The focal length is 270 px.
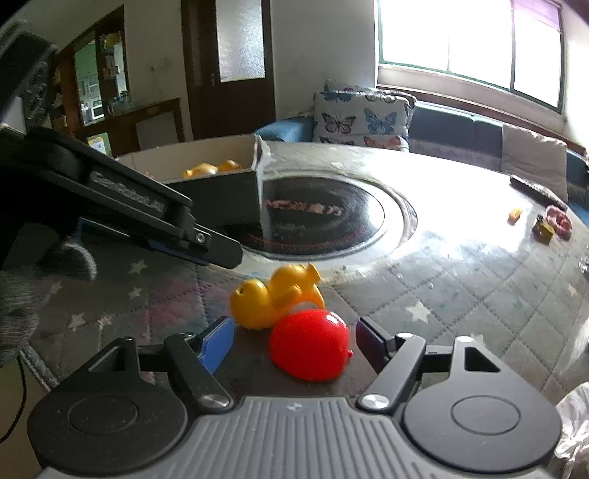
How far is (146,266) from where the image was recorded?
10.97 inches

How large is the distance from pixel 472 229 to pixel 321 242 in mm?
223

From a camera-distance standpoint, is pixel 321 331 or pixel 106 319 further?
pixel 106 319

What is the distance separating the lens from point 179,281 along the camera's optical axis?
0.846 ft

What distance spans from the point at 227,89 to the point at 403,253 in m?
2.615

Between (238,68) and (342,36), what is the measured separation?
3.721 feet

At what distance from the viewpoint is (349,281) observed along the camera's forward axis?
0.831ft

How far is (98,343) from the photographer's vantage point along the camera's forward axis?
19.2cm

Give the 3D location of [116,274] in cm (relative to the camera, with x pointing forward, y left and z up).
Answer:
(26.9, 20.9, -2.2)

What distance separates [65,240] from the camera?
0.312ft

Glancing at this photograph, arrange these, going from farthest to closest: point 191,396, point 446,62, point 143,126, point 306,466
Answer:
point 143,126 → point 446,62 → point 191,396 → point 306,466

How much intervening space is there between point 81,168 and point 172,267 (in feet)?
0.712

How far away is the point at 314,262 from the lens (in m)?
0.278

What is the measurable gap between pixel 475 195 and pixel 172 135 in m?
2.739

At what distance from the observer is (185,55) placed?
1860mm

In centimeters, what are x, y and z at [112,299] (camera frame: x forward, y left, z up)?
(23.7, 19.2, -4.5)

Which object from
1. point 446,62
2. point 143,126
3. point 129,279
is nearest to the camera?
point 129,279

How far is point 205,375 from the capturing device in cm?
6.6

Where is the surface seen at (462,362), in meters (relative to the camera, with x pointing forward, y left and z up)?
(0.064, -0.049, -0.031)

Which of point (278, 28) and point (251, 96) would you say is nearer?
point (278, 28)

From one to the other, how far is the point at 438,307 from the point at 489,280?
8.8 cm

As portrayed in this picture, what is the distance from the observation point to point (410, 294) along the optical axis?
23.7 cm

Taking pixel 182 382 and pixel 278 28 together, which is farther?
pixel 278 28
